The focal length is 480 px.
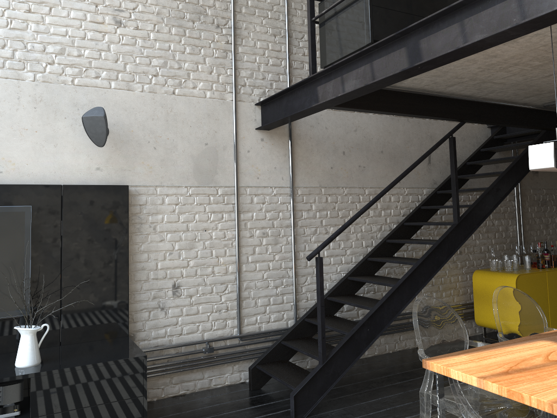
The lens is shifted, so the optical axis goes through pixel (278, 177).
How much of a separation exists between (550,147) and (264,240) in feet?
9.03

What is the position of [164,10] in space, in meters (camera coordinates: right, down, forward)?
(-0.99, -1.45, 4.17)

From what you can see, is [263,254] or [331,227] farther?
[331,227]

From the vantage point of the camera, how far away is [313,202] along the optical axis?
472 cm

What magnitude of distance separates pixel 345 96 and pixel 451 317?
5.14ft

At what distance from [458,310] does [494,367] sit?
3.51 meters

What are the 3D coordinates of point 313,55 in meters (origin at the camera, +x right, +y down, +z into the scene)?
(0.26, -0.94, 3.68)

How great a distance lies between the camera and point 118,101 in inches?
154

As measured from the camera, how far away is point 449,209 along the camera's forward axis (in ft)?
18.3

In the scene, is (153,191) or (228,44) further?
(228,44)

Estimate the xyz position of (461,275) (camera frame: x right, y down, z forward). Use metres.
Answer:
(2.13, 1.14, 5.60)

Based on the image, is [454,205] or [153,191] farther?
[454,205]

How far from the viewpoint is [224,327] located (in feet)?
13.8

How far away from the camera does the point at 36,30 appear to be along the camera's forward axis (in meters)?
3.67

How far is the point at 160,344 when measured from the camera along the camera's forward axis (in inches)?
154

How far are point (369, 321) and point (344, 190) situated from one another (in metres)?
1.50

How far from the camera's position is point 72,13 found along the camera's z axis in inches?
150

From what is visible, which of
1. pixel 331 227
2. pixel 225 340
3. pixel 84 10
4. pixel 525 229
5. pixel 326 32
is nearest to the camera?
pixel 326 32

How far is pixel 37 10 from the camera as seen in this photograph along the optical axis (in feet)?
12.1

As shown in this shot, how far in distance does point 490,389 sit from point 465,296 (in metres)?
3.85

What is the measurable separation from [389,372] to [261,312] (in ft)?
4.25

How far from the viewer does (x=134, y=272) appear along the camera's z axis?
387cm

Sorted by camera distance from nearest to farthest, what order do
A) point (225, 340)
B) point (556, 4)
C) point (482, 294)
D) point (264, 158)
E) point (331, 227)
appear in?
point (556, 4)
point (225, 340)
point (264, 158)
point (331, 227)
point (482, 294)
